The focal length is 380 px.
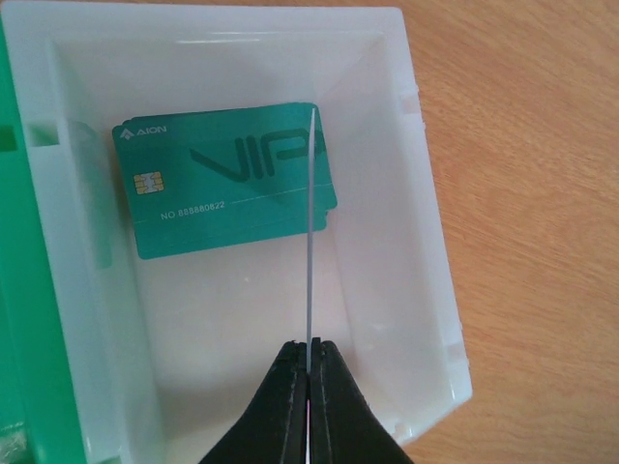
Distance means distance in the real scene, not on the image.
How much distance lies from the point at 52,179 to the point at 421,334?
128 millimetres

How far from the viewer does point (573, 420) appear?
0.818 ft

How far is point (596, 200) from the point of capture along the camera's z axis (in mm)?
268

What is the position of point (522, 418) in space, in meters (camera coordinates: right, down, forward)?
(0.137, 0.119, 0.237)

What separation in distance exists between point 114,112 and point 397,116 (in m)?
0.11

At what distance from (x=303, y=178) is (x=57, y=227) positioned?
10.8 cm

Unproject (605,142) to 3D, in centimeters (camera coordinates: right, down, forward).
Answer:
(21.9, -6.3, 27.4)

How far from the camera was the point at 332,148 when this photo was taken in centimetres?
18.3

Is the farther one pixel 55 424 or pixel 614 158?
pixel 614 158

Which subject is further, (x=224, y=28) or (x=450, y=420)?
(x=450, y=420)

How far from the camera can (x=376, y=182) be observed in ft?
0.49

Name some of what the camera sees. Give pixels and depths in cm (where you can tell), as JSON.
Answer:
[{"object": "white translucent box", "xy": [406, 193], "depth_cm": 13.4}, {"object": "thin credit card", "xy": [310, 242]}]

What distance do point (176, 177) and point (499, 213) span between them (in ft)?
0.64

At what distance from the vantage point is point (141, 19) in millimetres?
107

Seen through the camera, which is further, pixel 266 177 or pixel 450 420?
pixel 450 420

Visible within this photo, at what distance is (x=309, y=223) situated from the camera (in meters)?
0.18

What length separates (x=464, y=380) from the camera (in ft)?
0.44

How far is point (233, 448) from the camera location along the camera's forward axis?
5.2 cm
